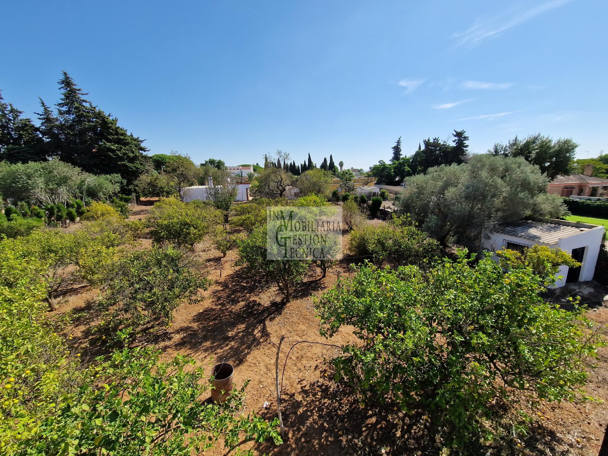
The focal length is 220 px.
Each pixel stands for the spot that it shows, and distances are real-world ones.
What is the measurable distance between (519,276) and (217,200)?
60.8 feet

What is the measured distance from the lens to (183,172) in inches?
1177

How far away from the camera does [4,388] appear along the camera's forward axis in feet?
6.65

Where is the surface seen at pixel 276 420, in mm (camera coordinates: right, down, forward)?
(-299, 2090, 2350)

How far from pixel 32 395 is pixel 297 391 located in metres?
4.05

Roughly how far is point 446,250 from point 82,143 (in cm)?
4325

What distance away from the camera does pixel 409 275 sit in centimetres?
433

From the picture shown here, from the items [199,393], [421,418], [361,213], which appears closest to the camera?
[199,393]

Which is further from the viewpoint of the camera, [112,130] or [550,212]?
[112,130]

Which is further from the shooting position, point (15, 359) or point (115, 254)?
point (115, 254)

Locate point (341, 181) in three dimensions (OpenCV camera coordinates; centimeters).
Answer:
(630, -784, 3650)

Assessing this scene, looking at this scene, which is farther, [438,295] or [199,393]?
[438,295]

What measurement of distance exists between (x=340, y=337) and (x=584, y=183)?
4310 centimetres

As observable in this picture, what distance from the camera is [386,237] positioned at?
9.30 m

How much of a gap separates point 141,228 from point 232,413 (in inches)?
453

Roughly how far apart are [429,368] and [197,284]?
17.9ft

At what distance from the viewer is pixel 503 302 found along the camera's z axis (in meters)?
2.94

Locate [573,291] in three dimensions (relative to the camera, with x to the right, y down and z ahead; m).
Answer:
(12.13, 2.86, 9.73)

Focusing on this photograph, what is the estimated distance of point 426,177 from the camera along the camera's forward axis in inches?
555

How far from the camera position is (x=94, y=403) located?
2.29 metres

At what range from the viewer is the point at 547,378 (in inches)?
104

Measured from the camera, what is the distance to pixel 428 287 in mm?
3844

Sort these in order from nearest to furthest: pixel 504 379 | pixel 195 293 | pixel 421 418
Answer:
pixel 504 379 < pixel 421 418 < pixel 195 293
